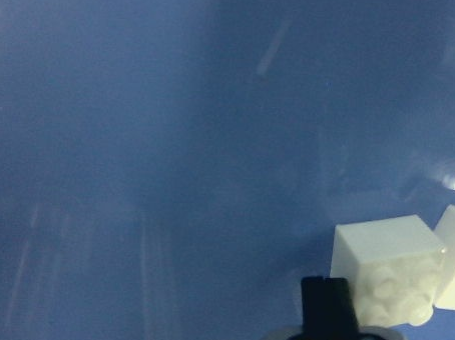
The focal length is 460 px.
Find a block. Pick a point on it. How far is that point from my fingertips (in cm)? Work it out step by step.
Where the fingertips would meet: pixel (323, 307), depth ≈ 16.0 cm
Block: pixel (388, 258), depth ≈ 14.1 cm
Ahead = object depth − fingertip depth = 14.1 − 16.0 = -1.9 cm
Right of the fingertips ≈ 1.8 cm
Down from the fingertips ≈ -2.2 cm
Straight-line distance = √(ahead² + right² + down²) = √((-1.9)² + 1.8² + (-2.2)²) = 3.4 cm
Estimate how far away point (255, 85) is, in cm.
12.9
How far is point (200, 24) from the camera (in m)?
0.117
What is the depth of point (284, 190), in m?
0.147
